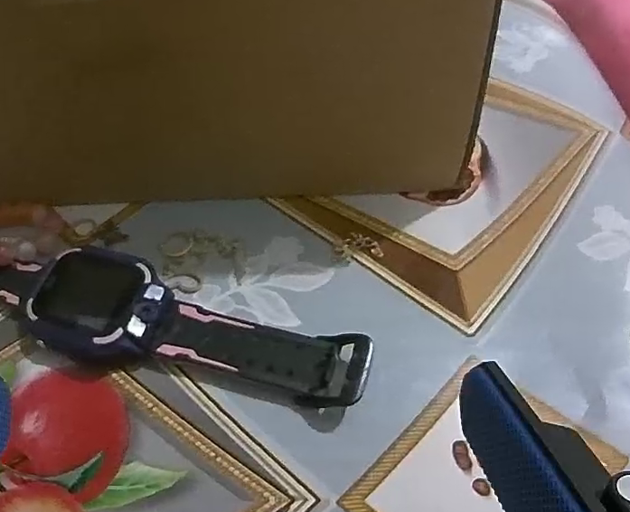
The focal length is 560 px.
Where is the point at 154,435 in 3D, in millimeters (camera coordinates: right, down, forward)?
(-50, 58, 167)

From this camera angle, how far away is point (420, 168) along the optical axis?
0.217m

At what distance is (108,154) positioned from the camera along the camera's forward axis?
203mm

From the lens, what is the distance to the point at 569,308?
0.190 m

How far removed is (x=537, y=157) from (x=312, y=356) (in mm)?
139

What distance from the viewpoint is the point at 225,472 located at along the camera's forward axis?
0.529 ft

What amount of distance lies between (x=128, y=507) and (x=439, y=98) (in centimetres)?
17.2

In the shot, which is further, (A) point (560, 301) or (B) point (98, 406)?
(A) point (560, 301)

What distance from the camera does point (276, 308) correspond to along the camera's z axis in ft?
0.642

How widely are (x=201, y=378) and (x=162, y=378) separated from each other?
13 millimetres

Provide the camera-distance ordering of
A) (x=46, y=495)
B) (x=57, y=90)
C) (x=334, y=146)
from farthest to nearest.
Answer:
(x=334, y=146), (x=57, y=90), (x=46, y=495)

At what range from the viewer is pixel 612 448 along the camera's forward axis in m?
0.157

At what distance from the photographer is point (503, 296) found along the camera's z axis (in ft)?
0.645

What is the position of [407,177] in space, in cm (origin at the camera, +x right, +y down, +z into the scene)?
(3.8, -3.1, 22.1)

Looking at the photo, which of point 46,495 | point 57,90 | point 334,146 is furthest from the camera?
point 334,146

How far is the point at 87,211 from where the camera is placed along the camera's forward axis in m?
0.225

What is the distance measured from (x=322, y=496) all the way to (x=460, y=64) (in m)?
0.145

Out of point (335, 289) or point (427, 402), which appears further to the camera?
point (335, 289)

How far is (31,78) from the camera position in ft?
0.557

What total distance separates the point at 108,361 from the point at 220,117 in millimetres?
94

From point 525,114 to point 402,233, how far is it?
0.319 feet

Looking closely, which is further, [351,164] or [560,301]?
[351,164]

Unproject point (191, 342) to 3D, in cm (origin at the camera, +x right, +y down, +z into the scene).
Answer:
(-4.0, 2.9, 17.9)
